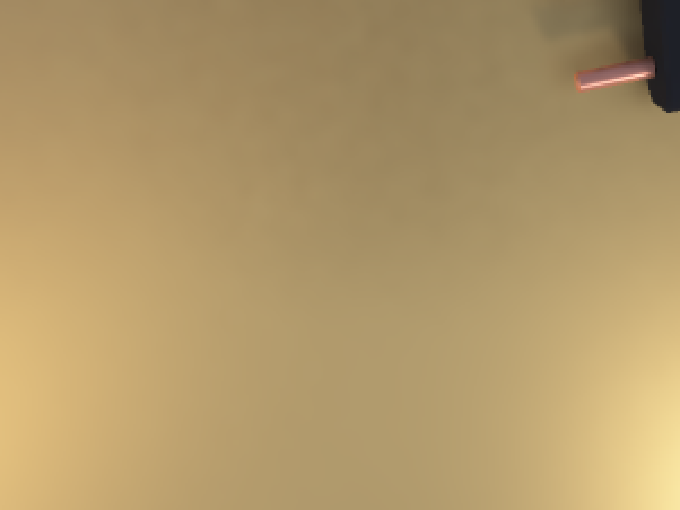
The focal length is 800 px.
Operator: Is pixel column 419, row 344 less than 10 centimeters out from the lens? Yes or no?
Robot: No.
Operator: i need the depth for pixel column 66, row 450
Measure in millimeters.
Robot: 224 millimeters.
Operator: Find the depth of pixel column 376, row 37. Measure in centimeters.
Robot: 17.7 centimeters.
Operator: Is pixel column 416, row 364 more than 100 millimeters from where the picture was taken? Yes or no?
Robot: Yes.
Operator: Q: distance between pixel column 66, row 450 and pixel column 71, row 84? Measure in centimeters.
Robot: 9.8 centimeters.
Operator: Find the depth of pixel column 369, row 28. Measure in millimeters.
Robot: 177 millimeters.
